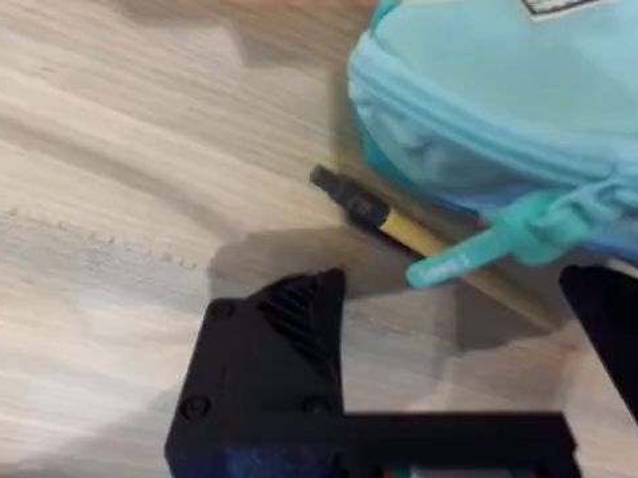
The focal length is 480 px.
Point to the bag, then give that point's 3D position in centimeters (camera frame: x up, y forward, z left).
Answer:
(560, 92), at (3.3, 10.6, -5.4)

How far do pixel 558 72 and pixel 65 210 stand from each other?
0.536 ft

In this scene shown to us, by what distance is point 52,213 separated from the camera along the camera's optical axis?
17.7 cm

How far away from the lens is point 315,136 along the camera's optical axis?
18.0 cm

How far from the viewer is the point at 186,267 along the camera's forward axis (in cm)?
19.4

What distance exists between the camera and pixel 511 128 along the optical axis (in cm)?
10.3

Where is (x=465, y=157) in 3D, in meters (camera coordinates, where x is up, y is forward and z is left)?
(0.020, 0.117, -0.036)

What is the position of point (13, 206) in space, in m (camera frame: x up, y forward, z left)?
(0.011, 0.175, 0.106)

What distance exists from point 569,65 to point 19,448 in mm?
253

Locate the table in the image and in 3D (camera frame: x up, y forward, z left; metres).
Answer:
(80, 199), at (0.014, 0.177, 0.085)

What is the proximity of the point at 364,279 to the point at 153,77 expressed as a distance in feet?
0.368

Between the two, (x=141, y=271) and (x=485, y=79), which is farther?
(x=141, y=271)

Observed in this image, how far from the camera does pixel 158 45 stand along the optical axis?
16.1 centimetres

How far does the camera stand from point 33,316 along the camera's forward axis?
0.193 meters

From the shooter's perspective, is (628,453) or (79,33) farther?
(628,453)

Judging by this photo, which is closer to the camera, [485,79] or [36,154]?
[485,79]

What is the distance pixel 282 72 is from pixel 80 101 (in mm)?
67

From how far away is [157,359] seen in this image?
0.209 metres

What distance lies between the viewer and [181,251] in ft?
0.626
